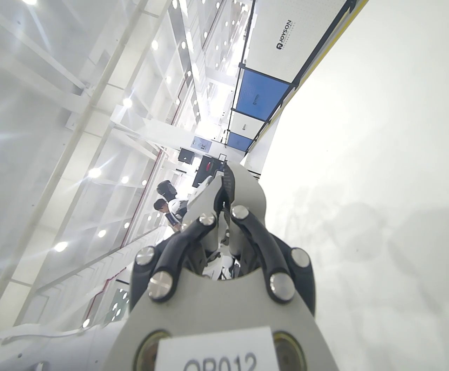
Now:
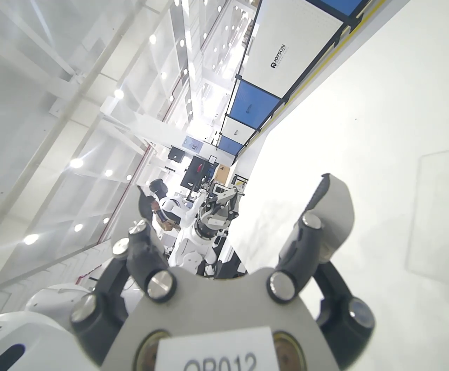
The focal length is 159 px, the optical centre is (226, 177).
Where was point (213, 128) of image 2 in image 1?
[221, 127]
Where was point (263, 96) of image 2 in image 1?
[270, 83]
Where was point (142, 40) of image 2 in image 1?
[144, 46]
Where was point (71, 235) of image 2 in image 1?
[96, 241]
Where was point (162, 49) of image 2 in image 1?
[165, 52]
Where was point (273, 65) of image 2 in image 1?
[279, 46]
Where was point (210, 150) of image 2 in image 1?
[219, 148]
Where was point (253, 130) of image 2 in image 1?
[262, 122]
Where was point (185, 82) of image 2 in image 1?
[190, 84]
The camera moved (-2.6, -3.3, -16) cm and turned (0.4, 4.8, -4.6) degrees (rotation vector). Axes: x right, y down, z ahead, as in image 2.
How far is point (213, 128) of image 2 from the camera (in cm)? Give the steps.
Same point in image 1: (221, 127)
Lens distortion: small
Corrected for the turn = (221, 127) rotated by (-0.4, -4.8, 4.6) degrees = (212, 127)
Shift in x = 212 - 213 = -1 px, too small to triangulate
Estimated depth ~ 723.5 cm
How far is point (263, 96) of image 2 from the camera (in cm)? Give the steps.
Same point in image 1: (270, 83)
Lens distortion: small
Corrected for the turn = (270, 83) rotated by (-0.4, -4.8, 4.6) degrees = (263, 90)
Shift in y = 90 - 96 = -6 px, too small to triangulate
Estimated depth ~ 321.4 cm
